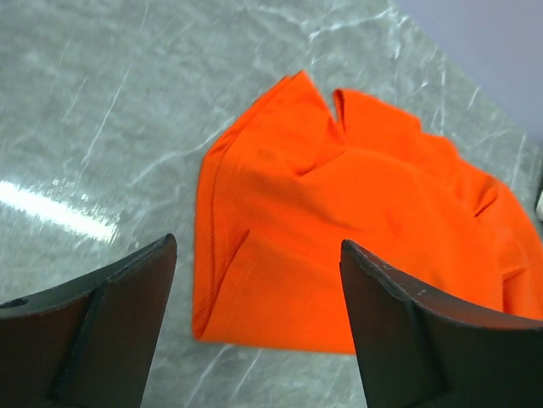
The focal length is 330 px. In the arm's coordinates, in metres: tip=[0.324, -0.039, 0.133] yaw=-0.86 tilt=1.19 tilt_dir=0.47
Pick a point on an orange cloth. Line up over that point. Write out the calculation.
Orange cloth: pixel (297, 182)
Spot straight below the gripper: (179, 261)
Error right in the picture ≈ 0.098 m
Error up in the picture ≈ 0.075 m
Picture right, in the arm's axes = (cos(yaw), sin(yaw)) = (cos(-0.86), sin(-0.86)) = (0.652, -0.758)
Picture up, in the arm's axes = (-sin(yaw), cos(yaw)) = (0.758, 0.652)
Move = error right * picture right + error up * picture up = 0.098 * (0.652, -0.758) + 0.075 * (0.758, 0.652) = (0.121, -0.025) m
Goal = tip + move = (0.324, -0.039) + (0.121, -0.025) = (0.445, -0.064) m
Length of the move = sqrt(0.121^2 + (-0.025)^2) = 0.124 m
Lined up before moving (within 0.02 m)? 0.124 >= 0.02, so no
